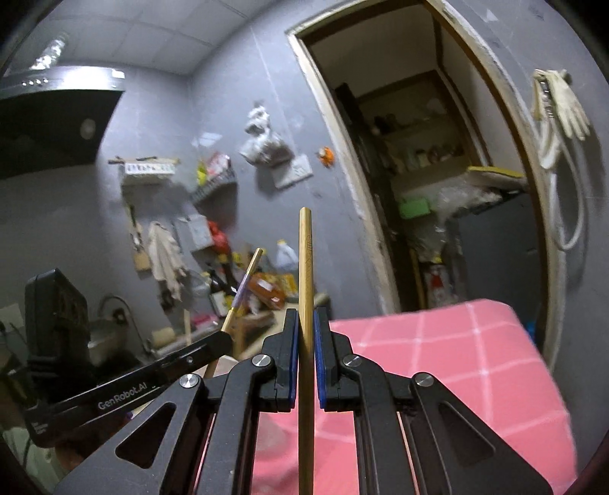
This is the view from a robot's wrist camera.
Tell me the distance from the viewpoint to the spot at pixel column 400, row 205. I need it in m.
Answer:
1.810 m
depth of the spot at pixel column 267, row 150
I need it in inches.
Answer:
33.1 in
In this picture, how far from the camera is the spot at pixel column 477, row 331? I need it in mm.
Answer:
291 mm
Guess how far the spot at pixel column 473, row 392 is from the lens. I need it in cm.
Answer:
19.0 cm
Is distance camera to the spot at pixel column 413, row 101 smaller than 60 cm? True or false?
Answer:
False
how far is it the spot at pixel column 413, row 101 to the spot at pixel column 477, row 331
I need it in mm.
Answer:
2102 mm
